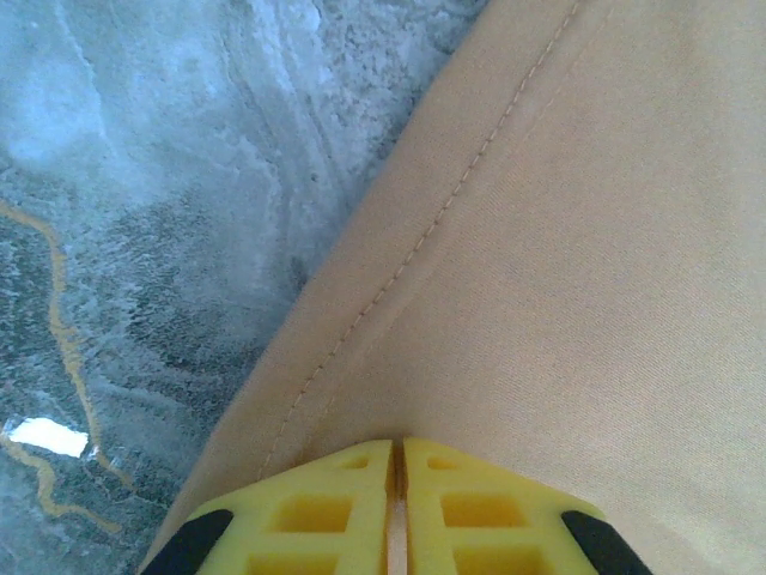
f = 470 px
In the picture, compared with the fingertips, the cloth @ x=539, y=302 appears higher.
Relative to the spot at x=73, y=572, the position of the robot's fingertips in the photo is higher.
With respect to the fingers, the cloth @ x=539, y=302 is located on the right.
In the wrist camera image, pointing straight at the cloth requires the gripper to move up.
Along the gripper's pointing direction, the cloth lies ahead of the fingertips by 1.3 cm.
